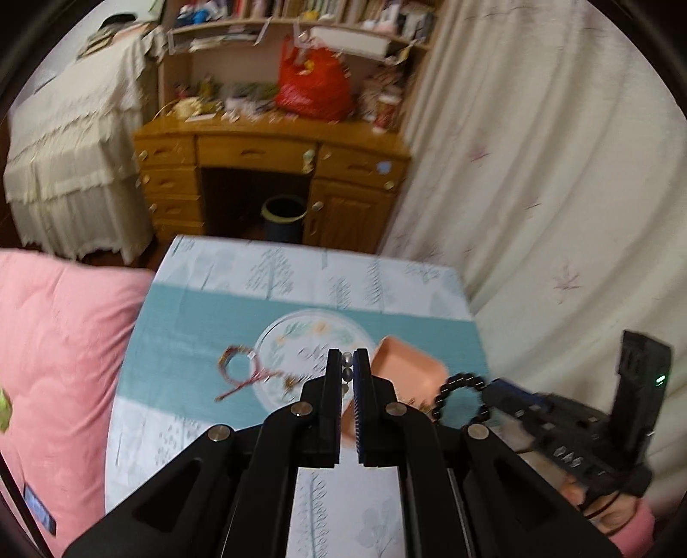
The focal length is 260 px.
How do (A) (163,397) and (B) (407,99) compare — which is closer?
(A) (163,397)

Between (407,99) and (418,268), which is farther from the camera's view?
(407,99)

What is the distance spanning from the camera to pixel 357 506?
276 mm

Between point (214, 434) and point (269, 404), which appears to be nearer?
point (214, 434)

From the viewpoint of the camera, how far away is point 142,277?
0.570m

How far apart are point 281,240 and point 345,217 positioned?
385mm

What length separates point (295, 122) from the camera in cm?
88.8

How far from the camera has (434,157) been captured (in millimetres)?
721

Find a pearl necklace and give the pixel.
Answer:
[347, 372]

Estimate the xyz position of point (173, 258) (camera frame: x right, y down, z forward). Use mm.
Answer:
(-349, -68, 463)

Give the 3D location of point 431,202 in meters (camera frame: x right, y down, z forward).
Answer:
(0.256, -0.257, 0.705)

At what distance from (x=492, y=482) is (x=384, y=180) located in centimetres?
104.4

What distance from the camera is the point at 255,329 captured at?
417 mm

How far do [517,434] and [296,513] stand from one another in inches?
15.09

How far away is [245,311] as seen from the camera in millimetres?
432

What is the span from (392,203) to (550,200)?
73.2 cm

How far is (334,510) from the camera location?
26.8 centimetres

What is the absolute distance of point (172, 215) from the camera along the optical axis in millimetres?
1064

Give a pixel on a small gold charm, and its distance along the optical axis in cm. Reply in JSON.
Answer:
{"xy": [292, 382], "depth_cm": 37.5}
